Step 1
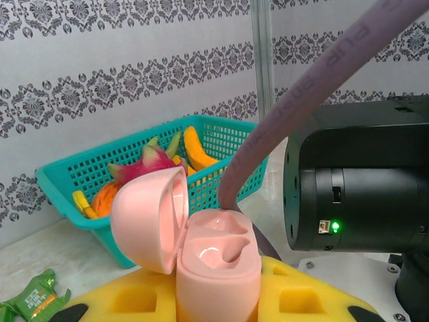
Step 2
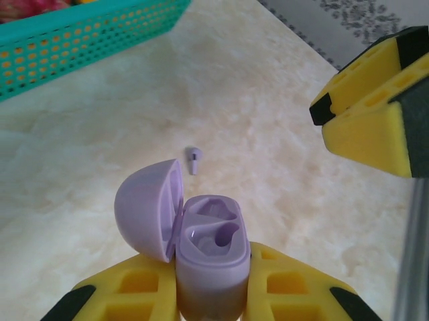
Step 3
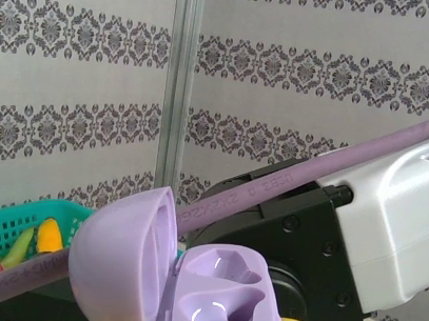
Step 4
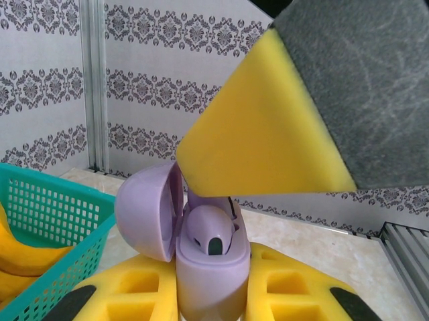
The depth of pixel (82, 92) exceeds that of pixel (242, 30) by 96 mm.
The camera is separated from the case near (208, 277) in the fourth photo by 67 mm.
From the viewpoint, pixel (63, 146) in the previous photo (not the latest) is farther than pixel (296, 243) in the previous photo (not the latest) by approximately 477 mm.
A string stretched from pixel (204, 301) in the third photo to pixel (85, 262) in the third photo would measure 22 mm.
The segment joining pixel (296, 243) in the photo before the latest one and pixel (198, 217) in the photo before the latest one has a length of 36 mm.
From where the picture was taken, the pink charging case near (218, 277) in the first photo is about 59 mm away.
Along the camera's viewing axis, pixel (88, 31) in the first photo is 501 mm out.
